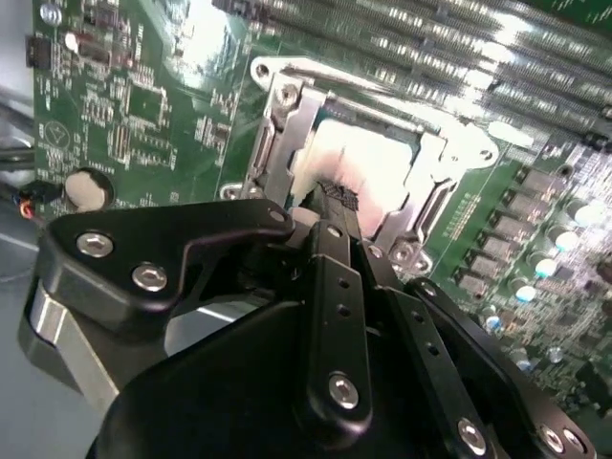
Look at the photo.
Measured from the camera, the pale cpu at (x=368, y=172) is 15.2 centimetres away.
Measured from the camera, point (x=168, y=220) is 8.7 centimetres away.
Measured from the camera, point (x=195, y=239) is 8.5 centimetres away.
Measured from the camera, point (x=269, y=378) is 6.7 centimetres away.
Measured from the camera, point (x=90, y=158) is 17.6 centimetres away.
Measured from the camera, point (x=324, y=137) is 14.9 centimetres away.
